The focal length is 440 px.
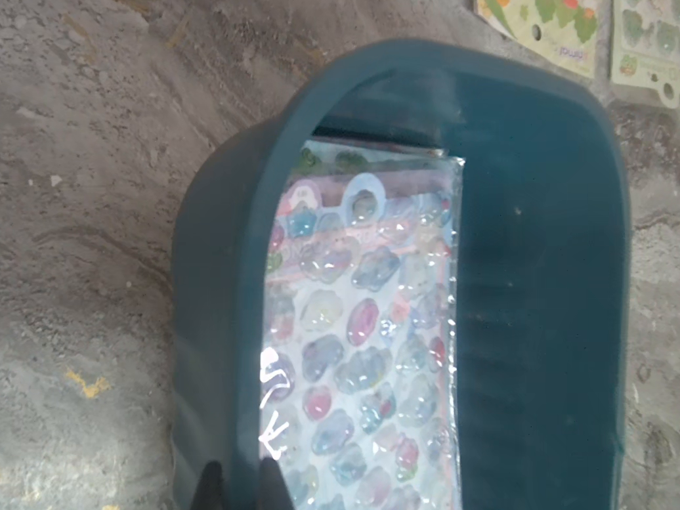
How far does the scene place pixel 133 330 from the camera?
147 millimetres

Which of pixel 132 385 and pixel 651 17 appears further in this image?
pixel 651 17

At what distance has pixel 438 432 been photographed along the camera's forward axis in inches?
7.17

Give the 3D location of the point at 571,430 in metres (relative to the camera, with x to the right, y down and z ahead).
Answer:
(0.081, 0.059, 0.189)

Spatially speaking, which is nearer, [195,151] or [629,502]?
[195,151]

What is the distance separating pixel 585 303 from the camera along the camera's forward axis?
18.4 centimetres

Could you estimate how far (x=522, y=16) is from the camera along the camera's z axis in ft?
0.785

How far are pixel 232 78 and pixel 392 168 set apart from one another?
6.7 cm

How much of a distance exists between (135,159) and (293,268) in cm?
6.6

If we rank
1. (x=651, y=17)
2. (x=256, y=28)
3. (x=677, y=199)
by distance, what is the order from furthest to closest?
(x=677, y=199) → (x=651, y=17) → (x=256, y=28)

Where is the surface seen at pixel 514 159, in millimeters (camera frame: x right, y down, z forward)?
(61, -33, 178)

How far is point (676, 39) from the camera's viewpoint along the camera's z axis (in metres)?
0.314

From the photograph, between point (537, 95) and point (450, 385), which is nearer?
point (537, 95)

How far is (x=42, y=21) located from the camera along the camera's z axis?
0.121 meters

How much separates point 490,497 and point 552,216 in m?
0.110

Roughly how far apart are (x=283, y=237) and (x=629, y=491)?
313mm

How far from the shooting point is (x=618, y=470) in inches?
7.19

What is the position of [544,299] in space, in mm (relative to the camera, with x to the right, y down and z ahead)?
(74, 15, 192)

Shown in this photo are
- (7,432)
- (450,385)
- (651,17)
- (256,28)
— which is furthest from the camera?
(651,17)

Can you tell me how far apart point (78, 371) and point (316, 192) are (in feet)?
0.323

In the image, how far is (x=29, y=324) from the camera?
5.03 inches

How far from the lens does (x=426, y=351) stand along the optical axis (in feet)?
0.571

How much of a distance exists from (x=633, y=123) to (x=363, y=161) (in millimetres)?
225
